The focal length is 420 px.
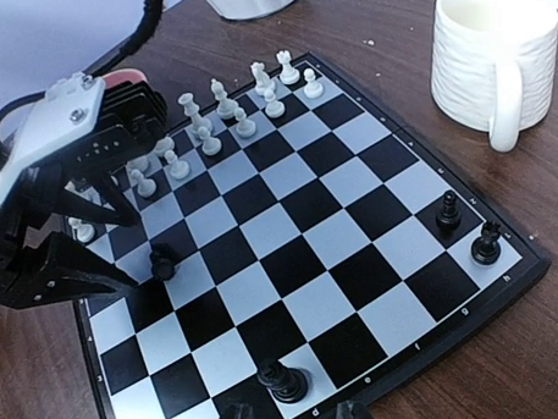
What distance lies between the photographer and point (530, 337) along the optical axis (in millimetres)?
196

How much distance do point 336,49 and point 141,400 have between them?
35.3cm

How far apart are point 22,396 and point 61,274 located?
0.160 metres

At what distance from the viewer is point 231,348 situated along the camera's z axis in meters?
0.228

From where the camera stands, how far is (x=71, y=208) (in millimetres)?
253

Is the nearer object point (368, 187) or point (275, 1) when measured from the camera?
point (368, 187)

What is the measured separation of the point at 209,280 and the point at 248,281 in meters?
0.027

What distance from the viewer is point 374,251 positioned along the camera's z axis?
0.784ft

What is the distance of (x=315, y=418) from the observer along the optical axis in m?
0.193

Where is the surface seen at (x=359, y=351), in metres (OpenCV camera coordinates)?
(0.042, 0.075, 0.208)

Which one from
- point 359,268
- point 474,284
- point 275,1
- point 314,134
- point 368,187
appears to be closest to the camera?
point 474,284

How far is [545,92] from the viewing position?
25.2 cm

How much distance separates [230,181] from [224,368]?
5.40 inches

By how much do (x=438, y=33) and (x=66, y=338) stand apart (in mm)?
359

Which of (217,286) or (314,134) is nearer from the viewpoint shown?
(217,286)

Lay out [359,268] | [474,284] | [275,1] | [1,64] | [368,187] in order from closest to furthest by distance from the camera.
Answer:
[474,284]
[359,268]
[368,187]
[275,1]
[1,64]

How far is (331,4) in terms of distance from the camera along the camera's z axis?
1.490ft

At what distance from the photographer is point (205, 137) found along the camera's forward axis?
1.041 ft

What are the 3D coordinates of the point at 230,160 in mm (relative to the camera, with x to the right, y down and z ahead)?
(-38, -37, 316)

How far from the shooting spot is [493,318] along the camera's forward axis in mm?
203

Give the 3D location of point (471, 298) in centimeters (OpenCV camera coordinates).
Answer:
(10.5, 4.9, 20.6)

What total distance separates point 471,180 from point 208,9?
17.68 inches

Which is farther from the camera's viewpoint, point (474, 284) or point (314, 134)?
point (314, 134)
